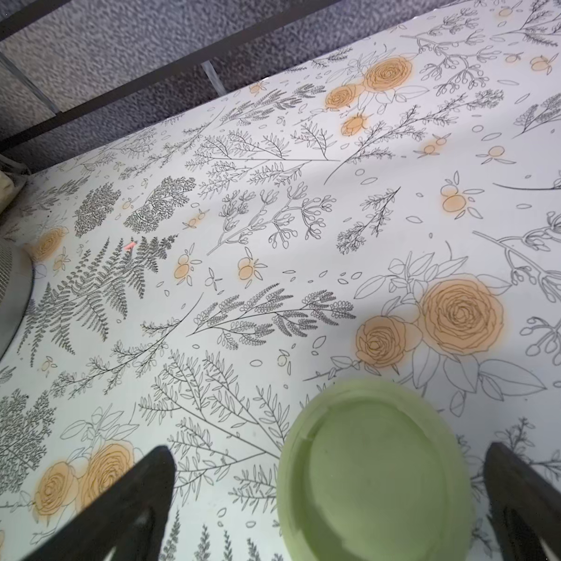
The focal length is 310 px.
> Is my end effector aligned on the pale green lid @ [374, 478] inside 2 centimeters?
no
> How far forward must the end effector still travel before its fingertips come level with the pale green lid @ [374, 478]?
~2.3 centimeters
